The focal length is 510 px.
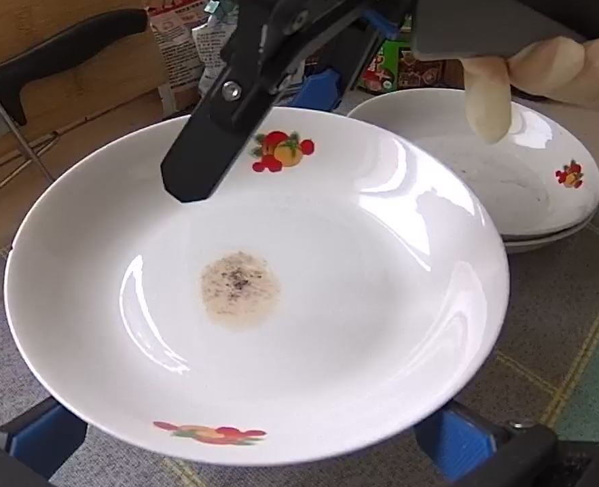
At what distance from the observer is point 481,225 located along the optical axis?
0.530 ft

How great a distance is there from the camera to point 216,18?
1.294 ft

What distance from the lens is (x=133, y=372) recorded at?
144 millimetres

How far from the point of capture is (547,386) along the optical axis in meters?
0.221

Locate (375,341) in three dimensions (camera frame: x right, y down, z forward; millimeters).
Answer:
(25, 31, 160)

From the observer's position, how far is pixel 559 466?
82 millimetres

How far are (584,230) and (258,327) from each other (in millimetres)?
259

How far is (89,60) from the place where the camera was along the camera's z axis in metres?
0.329

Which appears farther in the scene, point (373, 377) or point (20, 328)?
point (373, 377)

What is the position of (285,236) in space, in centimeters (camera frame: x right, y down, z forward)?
(-0.5, -0.3, 19.7)

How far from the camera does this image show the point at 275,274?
0.609ft

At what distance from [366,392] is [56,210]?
0.122m

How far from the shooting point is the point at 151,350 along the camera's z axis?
0.510ft

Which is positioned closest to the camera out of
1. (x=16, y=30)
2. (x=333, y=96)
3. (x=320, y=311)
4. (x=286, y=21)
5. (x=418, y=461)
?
(x=286, y=21)

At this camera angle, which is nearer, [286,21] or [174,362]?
[286,21]

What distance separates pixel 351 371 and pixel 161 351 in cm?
6.1

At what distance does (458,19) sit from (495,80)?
0.026 metres

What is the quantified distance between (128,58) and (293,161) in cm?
21.5

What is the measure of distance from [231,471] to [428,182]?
14.0 cm

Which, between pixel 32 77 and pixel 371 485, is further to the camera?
pixel 32 77

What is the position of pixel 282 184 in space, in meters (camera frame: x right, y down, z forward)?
(-0.007, -0.025, 0.212)

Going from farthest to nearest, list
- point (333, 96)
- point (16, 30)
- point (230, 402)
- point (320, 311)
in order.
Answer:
point (16, 30), point (333, 96), point (320, 311), point (230, 402)

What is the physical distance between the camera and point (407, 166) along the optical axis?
0.194 meters
